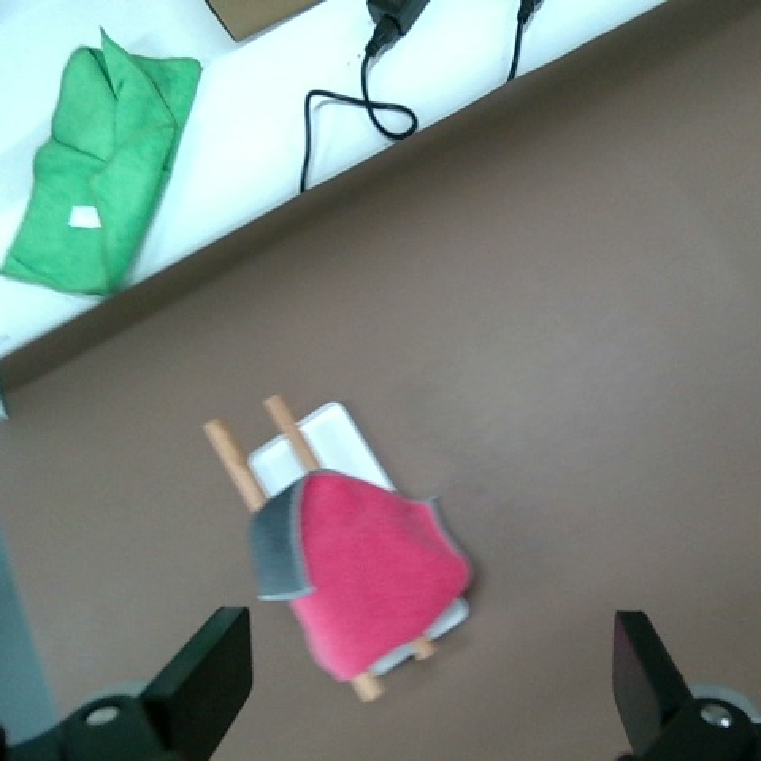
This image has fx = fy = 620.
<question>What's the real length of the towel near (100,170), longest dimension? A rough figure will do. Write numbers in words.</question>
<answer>twenty-six centimetres</answer>
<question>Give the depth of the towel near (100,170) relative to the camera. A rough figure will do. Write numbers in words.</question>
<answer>sixty-three centimetres</answer>
